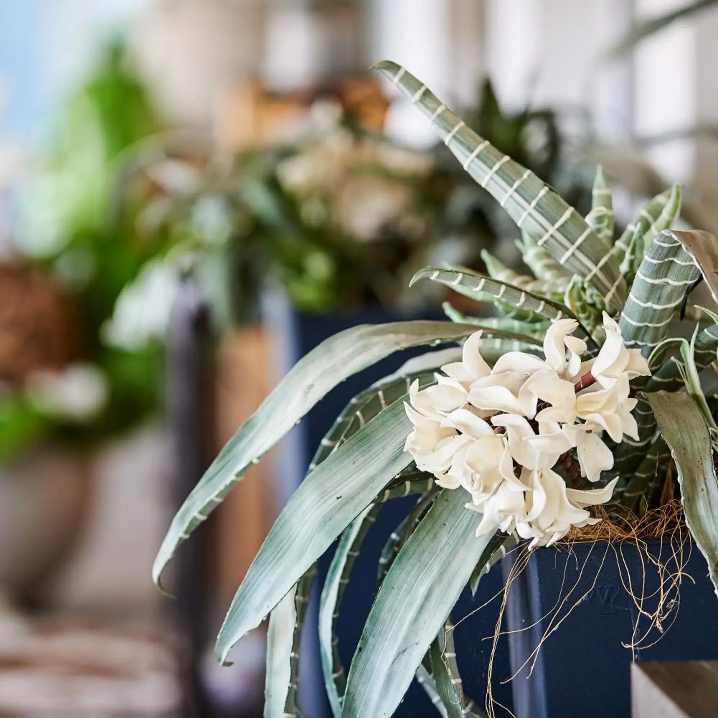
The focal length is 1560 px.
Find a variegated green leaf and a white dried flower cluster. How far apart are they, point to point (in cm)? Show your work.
Variegated green leaf: at (292, 409), depth: about 71.2 cm
White dried flower cluster: at (527, 430), depth: about 67.6 cm
Gap in the image plane: about 10.3 cm
Depth gap = 71.2 - 67.6 = 3.6 cm
Straight-line distance = sqrt(gap in the image plane^2 + depth gap^2) = sqrt(10.3^2 + 3.6^2) = 10.9 cm
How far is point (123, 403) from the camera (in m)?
1.815
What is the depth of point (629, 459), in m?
0.726
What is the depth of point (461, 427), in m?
0.678
